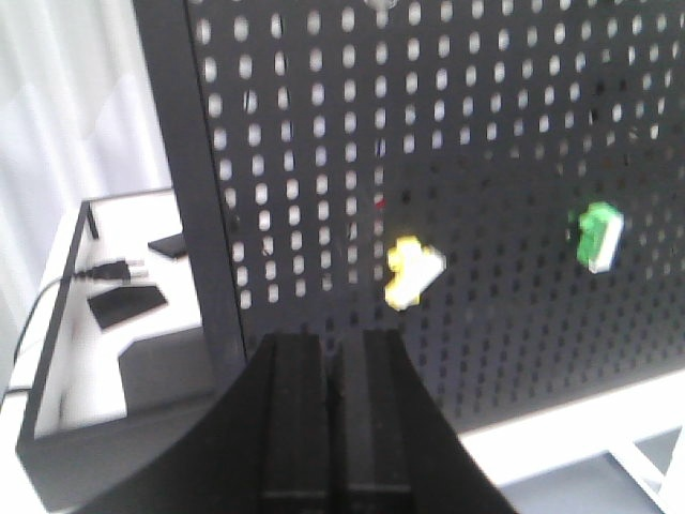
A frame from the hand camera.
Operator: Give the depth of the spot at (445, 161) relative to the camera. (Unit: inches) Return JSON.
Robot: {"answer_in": 11.1}
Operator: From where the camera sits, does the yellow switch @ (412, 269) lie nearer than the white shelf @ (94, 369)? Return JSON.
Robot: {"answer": true}
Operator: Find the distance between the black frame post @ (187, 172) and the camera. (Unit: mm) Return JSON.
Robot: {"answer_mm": 248}
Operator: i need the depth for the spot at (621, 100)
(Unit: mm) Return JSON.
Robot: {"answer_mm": 295}
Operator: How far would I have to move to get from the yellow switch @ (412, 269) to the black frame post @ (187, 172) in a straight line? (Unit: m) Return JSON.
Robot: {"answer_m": 0.133}
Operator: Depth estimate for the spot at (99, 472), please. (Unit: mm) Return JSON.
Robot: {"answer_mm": 360}
